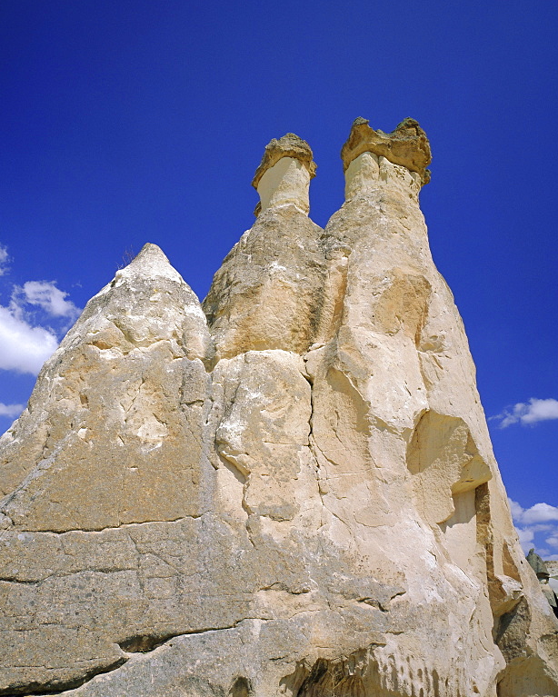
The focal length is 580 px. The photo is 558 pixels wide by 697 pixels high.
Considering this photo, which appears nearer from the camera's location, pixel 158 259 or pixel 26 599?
pixel 26 599

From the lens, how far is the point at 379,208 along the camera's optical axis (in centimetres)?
1107

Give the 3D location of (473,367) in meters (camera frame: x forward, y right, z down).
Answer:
(12.06, 3.96, 0.38)

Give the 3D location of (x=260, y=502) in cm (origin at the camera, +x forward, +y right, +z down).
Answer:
(791, -26, 209)

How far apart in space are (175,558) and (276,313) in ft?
13.9

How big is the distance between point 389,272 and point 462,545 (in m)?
4.67

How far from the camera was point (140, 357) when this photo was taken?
8630mm

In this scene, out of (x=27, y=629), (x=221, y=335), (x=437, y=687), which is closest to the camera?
(x=27, y=629)

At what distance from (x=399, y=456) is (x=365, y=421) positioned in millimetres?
722

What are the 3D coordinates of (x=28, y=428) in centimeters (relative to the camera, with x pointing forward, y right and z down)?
(795, -350, 112)

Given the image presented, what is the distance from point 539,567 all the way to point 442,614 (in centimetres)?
1787

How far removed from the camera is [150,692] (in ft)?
21.1

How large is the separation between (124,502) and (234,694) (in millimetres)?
2582

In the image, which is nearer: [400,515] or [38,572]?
[38,572]

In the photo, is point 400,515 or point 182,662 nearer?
point 182,662

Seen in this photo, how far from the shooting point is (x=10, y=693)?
6138 mm

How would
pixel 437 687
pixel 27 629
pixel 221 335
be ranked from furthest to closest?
pixel 221 335, pixel 437 687, pixel 27 629

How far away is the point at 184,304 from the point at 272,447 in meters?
2.88

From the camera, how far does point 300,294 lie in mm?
9956

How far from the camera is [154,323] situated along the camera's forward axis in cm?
900

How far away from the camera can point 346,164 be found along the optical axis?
12.8m

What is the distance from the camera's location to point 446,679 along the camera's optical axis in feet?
25.1

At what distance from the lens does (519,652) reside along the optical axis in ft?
31.7
